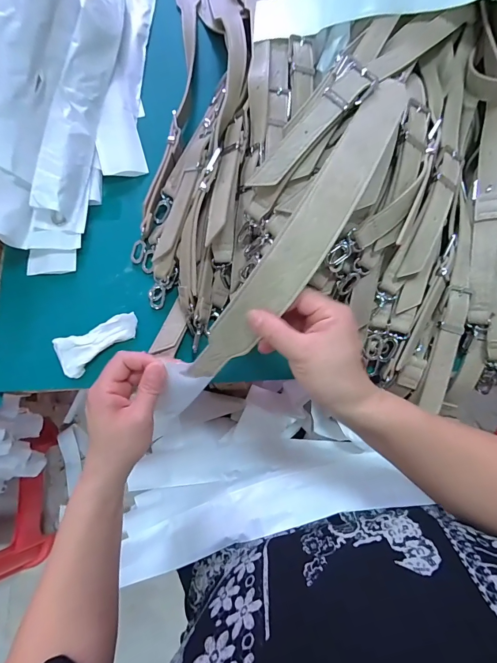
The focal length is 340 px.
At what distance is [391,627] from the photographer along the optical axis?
196 millimetres

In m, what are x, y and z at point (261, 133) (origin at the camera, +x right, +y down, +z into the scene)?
(0.015, -0.224, 0.389)

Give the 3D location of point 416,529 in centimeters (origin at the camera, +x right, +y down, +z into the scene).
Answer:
(12.1, 14.2, 24.7)

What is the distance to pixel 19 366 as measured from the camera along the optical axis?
0.40 metres

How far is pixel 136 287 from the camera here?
0.42m

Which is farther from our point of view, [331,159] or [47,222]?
[47,222]

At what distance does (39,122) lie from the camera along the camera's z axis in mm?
408

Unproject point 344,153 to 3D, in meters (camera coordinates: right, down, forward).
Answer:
(0.081, -0.151, 0.292)

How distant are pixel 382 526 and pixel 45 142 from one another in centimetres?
52.8

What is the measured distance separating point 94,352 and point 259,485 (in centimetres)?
25.8

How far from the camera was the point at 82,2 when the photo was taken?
0.45 metres

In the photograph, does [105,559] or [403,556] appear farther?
[105,559]

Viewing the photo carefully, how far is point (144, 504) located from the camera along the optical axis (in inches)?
19.59

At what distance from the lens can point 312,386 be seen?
0.870 ft

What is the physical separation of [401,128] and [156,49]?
420mm

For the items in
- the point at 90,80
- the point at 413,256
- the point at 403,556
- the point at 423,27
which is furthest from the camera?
the point at 90,80

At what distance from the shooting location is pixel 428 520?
0.26m

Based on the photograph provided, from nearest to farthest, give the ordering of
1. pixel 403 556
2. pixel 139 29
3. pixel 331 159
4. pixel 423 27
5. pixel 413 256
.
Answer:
pixel 403 556 → pixel 331 159 → pixel 413 256 → pixel 423 27 → pixel 139 29

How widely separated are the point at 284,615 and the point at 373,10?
1.973ft

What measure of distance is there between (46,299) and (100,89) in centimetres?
29.3

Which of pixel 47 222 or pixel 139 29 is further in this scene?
pixel 139 29

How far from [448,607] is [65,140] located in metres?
0.56

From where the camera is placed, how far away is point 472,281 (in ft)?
1.28
